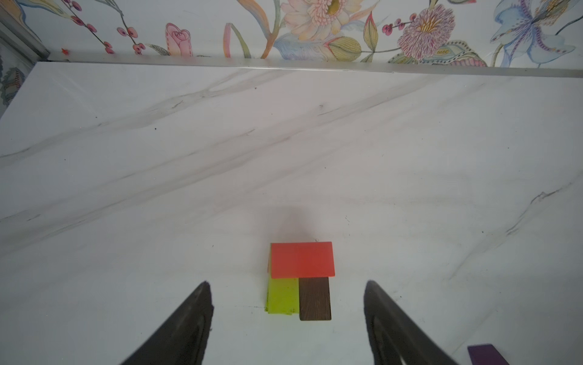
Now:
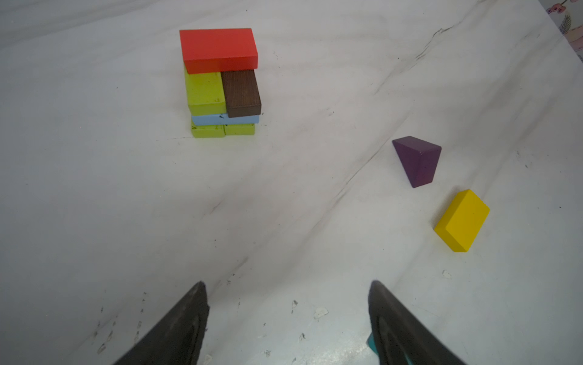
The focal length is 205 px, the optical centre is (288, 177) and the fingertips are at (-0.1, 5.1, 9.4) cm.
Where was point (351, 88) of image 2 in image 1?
[423, 267]
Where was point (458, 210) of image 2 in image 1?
out of view
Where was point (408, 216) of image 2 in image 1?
out of view
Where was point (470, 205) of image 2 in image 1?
out of view
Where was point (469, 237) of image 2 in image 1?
out of view
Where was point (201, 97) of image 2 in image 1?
[279, 306]
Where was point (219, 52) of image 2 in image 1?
[301, 268]
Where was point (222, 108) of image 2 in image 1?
[295, 312]
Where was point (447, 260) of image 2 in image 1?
out of view
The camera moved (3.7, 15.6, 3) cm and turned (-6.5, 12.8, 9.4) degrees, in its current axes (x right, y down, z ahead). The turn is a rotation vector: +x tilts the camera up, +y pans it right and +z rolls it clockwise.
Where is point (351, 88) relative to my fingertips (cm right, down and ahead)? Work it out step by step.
Same point in image 1: (423, 267)
Lens distortion: small, but non-square pixels can throw off triangulation
Depth ≈ 26.2 cm
Right of the camera ≈ 8.0 cm
Down from the camera ≈ -10.6 cm
From the fingertips = (right, down, depth) − fingertips = (8.0, -10.6, 26.2) − (-0.1, 5.1, 9.4) = (8.1, -15.7, 16.8) cm
Between the fingers? no
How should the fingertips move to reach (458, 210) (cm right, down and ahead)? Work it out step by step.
Same point in image 1: out of view, so can't triangulate
Depth ≈ 21.8 cm
Right of the camera = (x − centre x) × depth / focal length = (458 − 288) × 21.8 / 205 = 18.1 cm
Down from the camera = (y − centre y) × depth / focal length = (210 − 177) × 21.8 / 205 = 3.5 cm
From the fingertips = (right, down, depth) − fingertips = (18.1, 3.5, 21.8) − (-0.1, 5.1, 9.4) = (18.2, -1.6, 12.4) cm
Between the fingers? no
